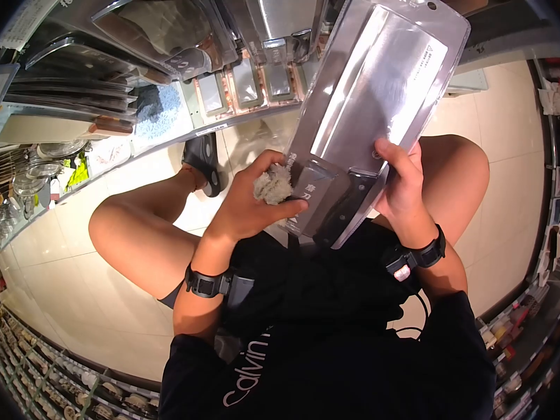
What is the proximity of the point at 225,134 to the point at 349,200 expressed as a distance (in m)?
0.58

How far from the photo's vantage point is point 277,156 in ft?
0.84

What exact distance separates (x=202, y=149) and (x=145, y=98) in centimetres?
25.3

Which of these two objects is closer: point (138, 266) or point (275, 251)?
point (138, 266)

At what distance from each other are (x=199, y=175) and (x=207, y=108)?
0.734 ft

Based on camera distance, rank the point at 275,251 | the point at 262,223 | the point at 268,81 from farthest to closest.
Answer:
the point at 268,81
the point at 275,251
the point at 262,223

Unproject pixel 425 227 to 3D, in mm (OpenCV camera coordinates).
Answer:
(188, 22, 231)

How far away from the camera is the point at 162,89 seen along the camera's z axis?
47.7cm

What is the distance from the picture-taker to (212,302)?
27.6cm

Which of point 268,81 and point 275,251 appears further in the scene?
point 268,81

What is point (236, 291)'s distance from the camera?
0.918 feet

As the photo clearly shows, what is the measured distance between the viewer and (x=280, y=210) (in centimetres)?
24.3

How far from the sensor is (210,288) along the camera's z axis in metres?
0.26

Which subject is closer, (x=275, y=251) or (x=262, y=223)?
(x=262, y=223)

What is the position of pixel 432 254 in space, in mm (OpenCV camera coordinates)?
(208, 61, 237)

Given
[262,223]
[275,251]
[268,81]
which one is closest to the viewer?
[262,223]

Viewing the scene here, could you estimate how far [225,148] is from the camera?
2.320 ft

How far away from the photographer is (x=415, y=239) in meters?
0.24

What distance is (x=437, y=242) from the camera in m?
0.23

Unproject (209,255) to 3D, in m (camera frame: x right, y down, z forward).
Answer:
(-0.085, 0.055, 0.249)

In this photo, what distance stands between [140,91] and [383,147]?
654mm

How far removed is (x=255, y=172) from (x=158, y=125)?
45.9 cm

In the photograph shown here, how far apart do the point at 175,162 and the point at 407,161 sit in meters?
0.76
